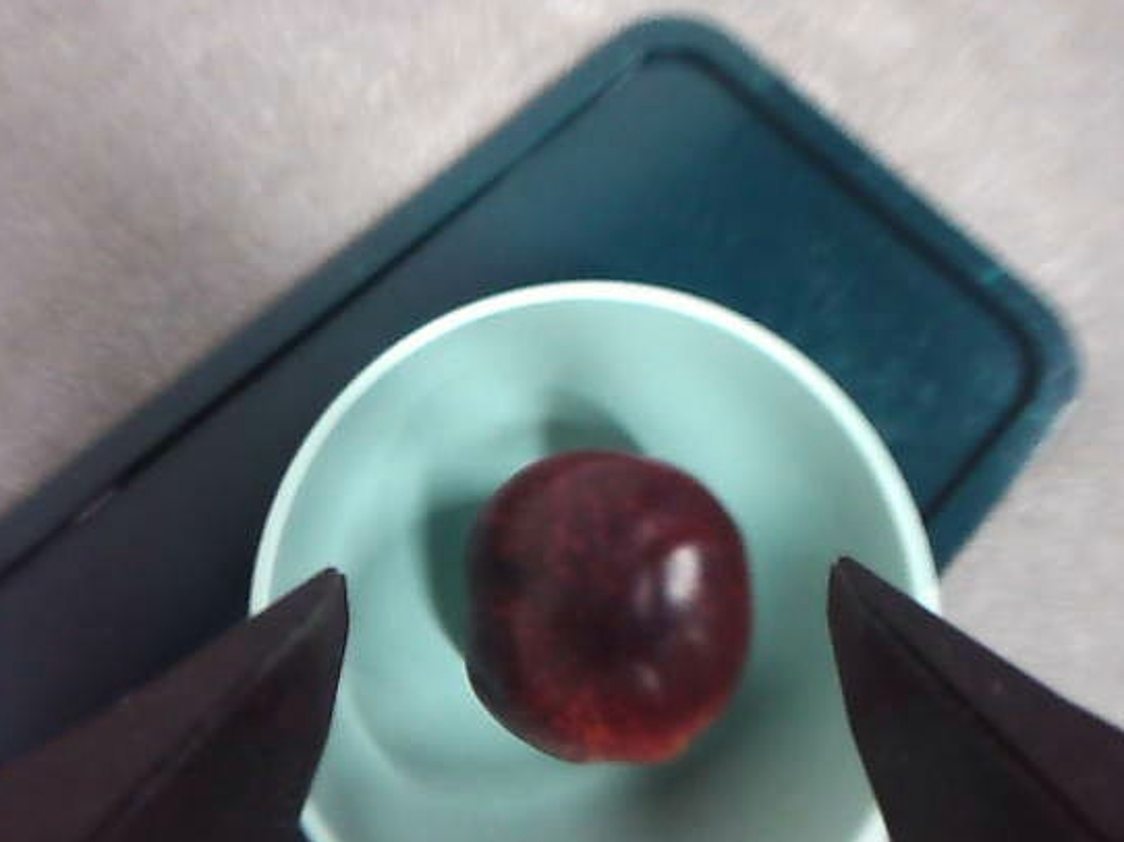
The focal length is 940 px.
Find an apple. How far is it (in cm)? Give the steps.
Position in the image: (606, 560)
Edges: (608, 453), (608, 760)
Size in the image = 760 - 453 = 307 px
True size: about 5.8 cm
Distance from the camera = focal length * true size / size in the image = 940 * 5.8 / 307 = 17.8 cm
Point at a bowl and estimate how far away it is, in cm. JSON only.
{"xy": [527, 374], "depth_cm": 21.2}
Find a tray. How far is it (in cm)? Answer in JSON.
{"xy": [670, 164], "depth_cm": 26.6}
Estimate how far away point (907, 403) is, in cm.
24.9
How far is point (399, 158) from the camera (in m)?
0.260
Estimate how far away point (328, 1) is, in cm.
27.5
